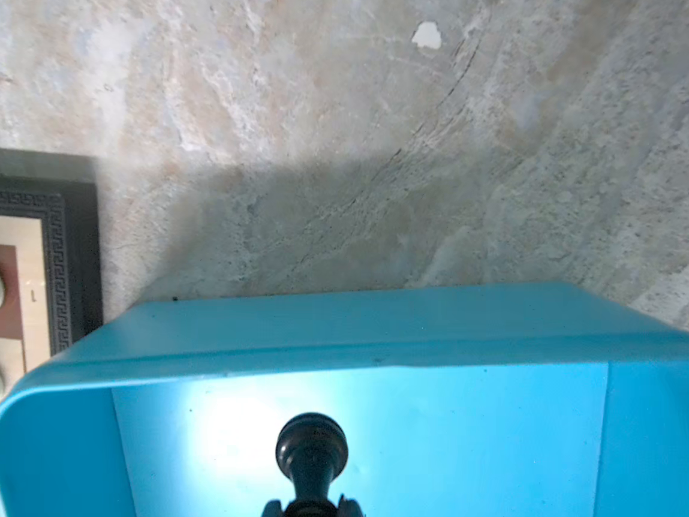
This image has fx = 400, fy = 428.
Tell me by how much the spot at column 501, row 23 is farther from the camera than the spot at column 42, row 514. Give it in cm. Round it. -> 3
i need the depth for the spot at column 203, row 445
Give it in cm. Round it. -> 15
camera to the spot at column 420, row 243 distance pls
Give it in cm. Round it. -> 14
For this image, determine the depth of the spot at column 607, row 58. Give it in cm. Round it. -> 14
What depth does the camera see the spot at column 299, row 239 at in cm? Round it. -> 14
